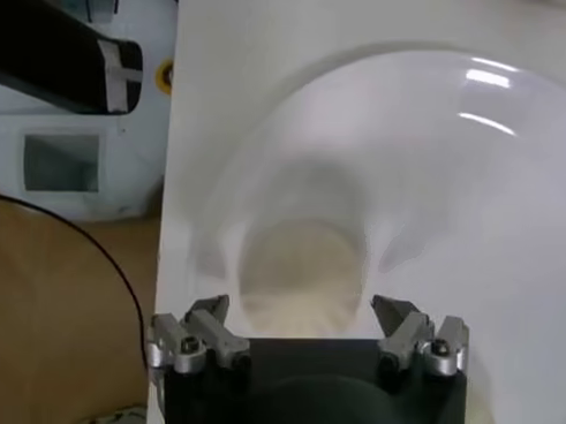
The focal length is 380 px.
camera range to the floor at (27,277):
0.995 m.
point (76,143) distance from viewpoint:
0.806 m.
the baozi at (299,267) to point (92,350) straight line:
0.922 m.
